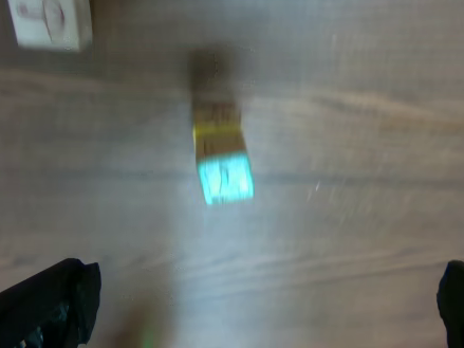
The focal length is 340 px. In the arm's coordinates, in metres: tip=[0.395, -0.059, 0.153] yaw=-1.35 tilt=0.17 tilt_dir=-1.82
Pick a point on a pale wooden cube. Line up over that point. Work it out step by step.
Pale wooden cube: pixel (49, 3)
Where the gripper would land: (219, 90)
Offset right in the image ≈ -0.081 m
Offset up in the image ≈ 0.058 m
Image right, in the arm's axes = (cos(yaw), sin(yaw)) = (cos(-1.35), sin(-1.35)) = (0.219, -0.976)
Image up, in the arm's axes = (-sin(yaw), cos(yaw)) = (0.976, 0.219)
Move = offset right × image right + offset up × image up = -0.081 × (0.219, -0.976) + 0.058 × (0.976, 0.219) = (0.039, 0.092) m
Goal = tip + move = (0.395, -0.059) + (0.039, 0.092) = (0.434, 0.033) m
Length of the move = √(0.039² + 0.092²) = 0.100 m
Already lined up (within 0.02 m)? 0.100 ≥ 0.02, so no
